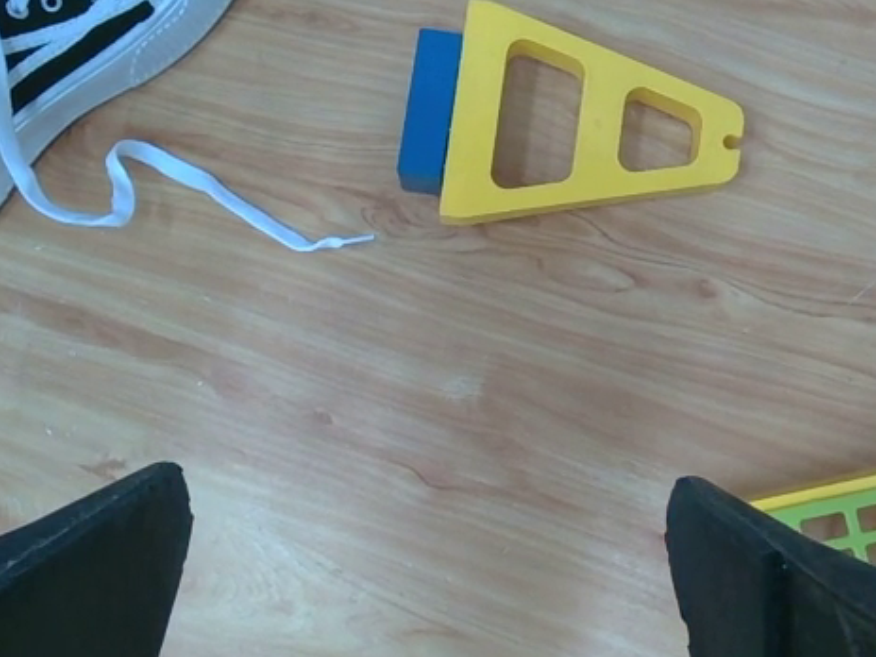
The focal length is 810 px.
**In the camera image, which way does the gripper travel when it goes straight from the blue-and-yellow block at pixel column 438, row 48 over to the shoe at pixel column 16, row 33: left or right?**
left

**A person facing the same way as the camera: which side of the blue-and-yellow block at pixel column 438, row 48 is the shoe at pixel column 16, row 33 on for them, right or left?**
left

